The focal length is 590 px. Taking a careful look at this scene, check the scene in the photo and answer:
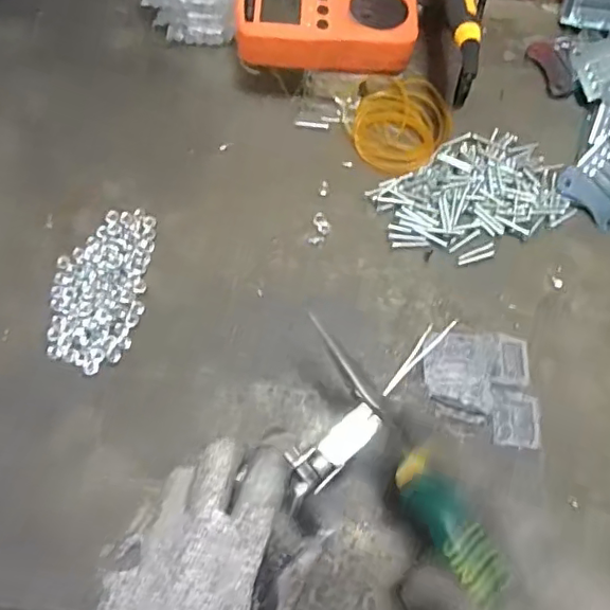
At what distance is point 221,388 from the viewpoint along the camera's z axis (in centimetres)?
38.0

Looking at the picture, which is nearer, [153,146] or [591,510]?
[591,510]

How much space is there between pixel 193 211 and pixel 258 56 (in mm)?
120

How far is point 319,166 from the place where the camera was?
0.43m

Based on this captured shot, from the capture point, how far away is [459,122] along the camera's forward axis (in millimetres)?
447

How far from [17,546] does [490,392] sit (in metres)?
0.29

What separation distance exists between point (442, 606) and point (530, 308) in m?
0.20

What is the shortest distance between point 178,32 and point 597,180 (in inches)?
13.39

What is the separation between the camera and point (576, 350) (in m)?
0.39

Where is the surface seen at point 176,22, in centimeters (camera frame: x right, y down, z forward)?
(-10.2, -22.5, 45.5)

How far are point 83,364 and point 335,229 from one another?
0.19 meters

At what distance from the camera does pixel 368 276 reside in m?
0.41

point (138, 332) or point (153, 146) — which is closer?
point (138, 332)

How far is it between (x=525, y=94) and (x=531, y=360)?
0.22 m

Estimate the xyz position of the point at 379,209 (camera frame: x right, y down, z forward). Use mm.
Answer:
(54, -70, 422)

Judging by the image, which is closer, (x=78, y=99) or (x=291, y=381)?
(x=291, y=381)

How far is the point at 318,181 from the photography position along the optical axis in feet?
1.41

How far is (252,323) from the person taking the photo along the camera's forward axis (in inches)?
15.47

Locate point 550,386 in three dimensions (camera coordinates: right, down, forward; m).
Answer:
(0.158, 0.051, 0.386)

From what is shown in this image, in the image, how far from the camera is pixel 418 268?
41.1cm

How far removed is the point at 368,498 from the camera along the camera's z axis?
0.36 metres
